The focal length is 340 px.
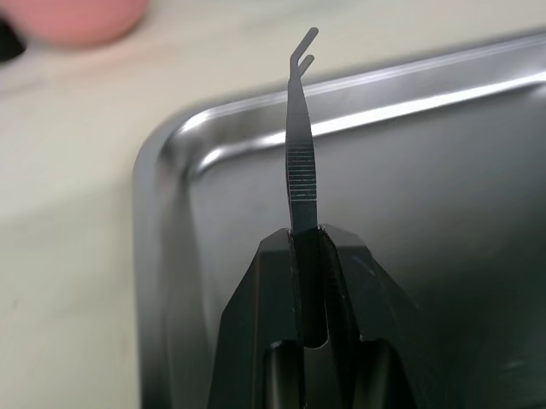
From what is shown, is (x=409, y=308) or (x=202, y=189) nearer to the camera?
(x=409, y=308)

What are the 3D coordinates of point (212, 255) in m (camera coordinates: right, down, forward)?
(-0.028, 0.023, 0.153)

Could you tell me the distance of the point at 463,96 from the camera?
0.212 meters

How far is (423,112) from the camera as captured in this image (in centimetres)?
21.3

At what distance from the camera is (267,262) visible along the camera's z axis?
2.92 inches

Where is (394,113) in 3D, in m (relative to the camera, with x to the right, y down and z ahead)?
(0.075, -0.056, 0.205)

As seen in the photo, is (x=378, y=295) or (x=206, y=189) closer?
(x=378, y=295)

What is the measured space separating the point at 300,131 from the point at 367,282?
5.4 cm

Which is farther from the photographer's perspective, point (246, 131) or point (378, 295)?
point (246, 131)

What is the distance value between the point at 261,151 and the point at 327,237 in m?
0.114

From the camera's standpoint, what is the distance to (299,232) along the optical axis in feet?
0.304

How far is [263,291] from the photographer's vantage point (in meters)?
0.067

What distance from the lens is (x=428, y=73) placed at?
198 mm

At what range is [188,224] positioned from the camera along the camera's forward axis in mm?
162

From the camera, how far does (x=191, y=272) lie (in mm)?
146

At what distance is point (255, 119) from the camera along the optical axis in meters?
0.184

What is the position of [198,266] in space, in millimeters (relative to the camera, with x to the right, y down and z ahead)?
(-33, 28, 149)

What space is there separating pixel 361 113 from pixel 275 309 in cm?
16.6

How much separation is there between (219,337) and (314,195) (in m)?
0.048

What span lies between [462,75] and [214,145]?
15.9 cm
